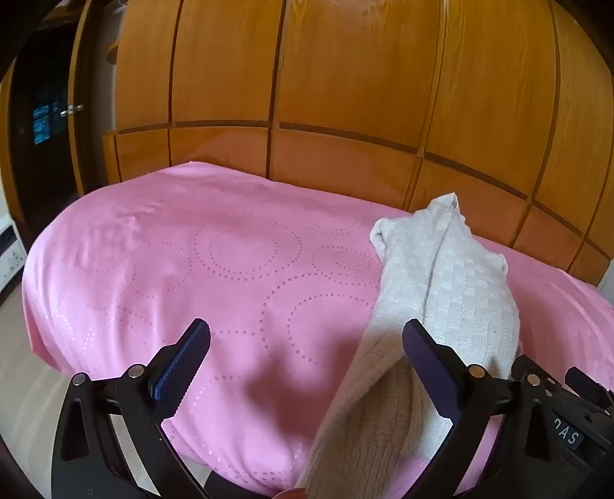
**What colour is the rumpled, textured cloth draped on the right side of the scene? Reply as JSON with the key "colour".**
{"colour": "white"}

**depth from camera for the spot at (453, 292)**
0.226 m

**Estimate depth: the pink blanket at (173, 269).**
0.280 m

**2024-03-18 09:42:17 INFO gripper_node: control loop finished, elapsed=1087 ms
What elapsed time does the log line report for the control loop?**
The log line reports an elapsed time of 1087 ms.

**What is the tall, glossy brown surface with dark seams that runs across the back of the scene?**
It is a wood-panelled wall or headboard.

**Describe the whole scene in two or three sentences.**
A gripper with two dark jaws is held over a surface covered in pink fabric with a dotted swirl pattern. A rumpled, pale textured cloth lies on the pink fabric towards the right. Brown wooden panels rise behind it, and a doorway is visible at the upper left.

